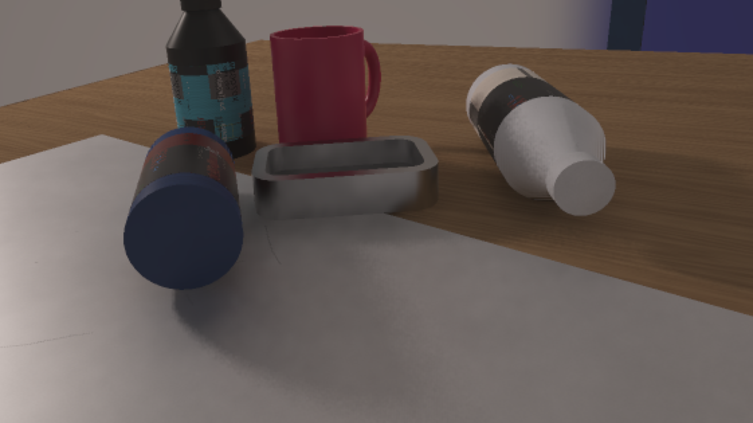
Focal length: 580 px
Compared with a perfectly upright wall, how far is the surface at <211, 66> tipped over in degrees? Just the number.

1

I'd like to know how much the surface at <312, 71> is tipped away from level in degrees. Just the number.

90

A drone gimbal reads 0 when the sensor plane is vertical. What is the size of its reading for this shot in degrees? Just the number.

25

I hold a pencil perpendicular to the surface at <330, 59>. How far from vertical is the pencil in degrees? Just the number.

90

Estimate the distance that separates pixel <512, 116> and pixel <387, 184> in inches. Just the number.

3.3

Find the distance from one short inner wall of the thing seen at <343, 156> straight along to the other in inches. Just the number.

3.8

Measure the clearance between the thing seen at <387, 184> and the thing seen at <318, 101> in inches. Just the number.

0.2

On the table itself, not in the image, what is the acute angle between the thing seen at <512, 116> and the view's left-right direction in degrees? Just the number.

89

